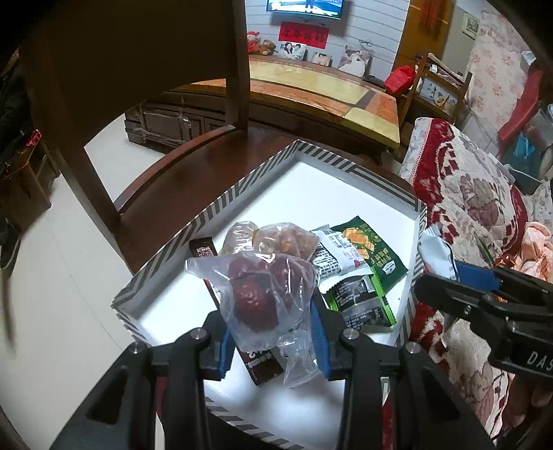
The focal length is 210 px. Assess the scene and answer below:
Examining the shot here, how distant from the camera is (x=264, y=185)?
27.8 cm

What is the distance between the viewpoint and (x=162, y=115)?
0.80 m

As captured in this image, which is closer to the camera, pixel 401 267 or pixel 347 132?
pixel 401 267

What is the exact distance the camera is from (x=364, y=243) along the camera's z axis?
226mm

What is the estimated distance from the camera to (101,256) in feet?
2.12

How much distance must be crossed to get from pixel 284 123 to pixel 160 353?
2.177ft

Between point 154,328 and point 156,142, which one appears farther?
point 156,142

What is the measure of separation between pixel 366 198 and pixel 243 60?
324 millimetres

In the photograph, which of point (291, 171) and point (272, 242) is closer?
point (272, 242)

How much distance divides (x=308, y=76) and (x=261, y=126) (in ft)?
1.49

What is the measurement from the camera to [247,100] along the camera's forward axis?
1.163 ft

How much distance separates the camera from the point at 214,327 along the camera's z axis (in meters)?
0.08

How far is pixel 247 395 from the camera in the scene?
5.35 inches

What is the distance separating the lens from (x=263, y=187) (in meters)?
0.28

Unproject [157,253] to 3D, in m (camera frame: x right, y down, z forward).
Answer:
(-0.101, 0.013, 0.166)

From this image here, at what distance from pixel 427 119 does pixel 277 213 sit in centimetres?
68.8

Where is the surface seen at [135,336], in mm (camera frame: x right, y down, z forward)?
(-103, 72, 121)

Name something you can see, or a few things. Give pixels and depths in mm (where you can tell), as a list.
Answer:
- white packet (331,255): 186 mm
- long wooden cabinet (311,90): 592 mm
- dark brown bar (207,251)
